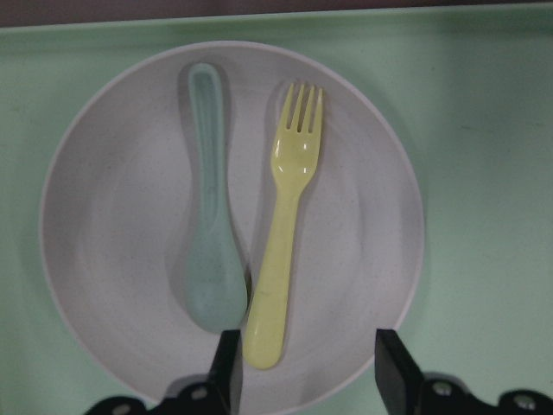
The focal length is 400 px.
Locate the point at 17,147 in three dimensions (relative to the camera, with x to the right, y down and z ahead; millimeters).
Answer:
(-147, -35, 225)

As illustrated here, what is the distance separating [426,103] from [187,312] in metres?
0.179

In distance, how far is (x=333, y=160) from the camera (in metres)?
0.222

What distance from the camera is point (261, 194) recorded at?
223 mm

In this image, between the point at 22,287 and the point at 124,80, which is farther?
the point at 22,287

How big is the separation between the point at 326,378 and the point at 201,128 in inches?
6.14

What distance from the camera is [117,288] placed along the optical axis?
0.746 feet

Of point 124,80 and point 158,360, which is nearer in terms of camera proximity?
point 124,80

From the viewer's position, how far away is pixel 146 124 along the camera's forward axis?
0.217 meters

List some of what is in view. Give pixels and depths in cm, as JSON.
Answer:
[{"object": "light-green tray", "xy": [484, 172], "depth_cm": 22.7}, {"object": "round off-white plate", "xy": [112, 216], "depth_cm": 22.4}, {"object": "grey-green spoon", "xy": [207, 251], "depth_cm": 21.7}, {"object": "pale-yellow fork", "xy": [281, 259], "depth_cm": 21.8}]

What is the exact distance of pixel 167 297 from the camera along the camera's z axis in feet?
0.753

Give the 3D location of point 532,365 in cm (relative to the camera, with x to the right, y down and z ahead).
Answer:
(15.3, 9.4, 23.9)

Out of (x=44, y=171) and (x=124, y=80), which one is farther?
(x=44, y=171)

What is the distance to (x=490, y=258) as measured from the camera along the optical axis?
0.232 meters

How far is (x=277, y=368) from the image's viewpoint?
23.5 cm

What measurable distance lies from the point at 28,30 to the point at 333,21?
0.164 metres

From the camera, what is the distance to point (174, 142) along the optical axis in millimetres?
221

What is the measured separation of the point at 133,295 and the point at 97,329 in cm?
2.6
